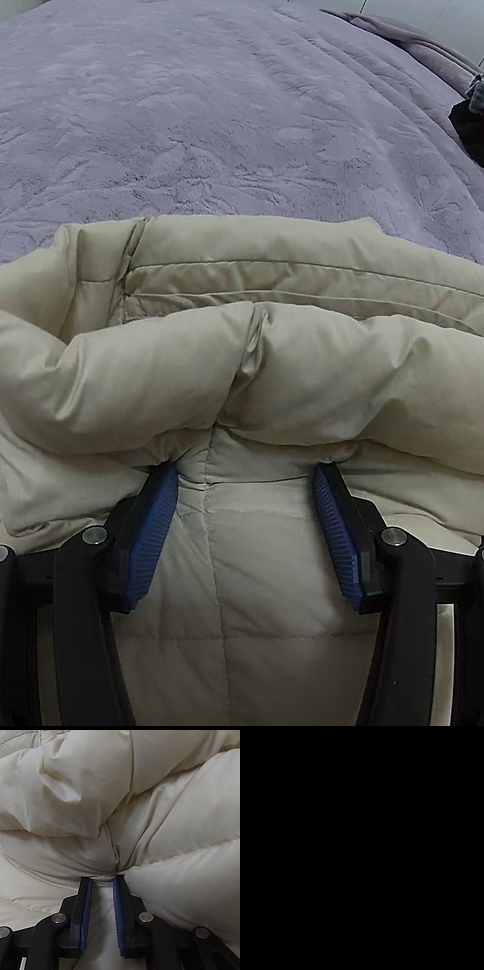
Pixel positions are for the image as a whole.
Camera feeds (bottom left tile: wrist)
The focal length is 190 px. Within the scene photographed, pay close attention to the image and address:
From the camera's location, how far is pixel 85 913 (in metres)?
0.081

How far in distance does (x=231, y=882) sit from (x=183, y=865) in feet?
0.082

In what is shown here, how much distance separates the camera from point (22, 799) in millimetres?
87

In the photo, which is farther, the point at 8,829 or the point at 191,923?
the point at 8,829

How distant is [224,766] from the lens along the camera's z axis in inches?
2.93

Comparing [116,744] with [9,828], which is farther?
[9,828]

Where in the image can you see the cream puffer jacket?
[213, 817]

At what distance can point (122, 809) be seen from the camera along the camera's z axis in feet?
0.309

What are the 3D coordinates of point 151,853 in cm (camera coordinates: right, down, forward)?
(1.6, 0.2, 9.5)

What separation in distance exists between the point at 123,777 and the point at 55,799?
34mm

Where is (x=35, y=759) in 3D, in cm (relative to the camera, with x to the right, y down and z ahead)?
(-4.5, -4.8, 8.2)

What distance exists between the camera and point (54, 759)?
78mm

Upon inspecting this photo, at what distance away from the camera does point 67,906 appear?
0.086 m

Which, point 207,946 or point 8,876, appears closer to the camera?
point 207,946

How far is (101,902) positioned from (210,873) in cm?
6.4

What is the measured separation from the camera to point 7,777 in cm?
8.7

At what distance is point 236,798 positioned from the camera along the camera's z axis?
0.068 metres

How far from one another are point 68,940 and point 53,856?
52 millimetres
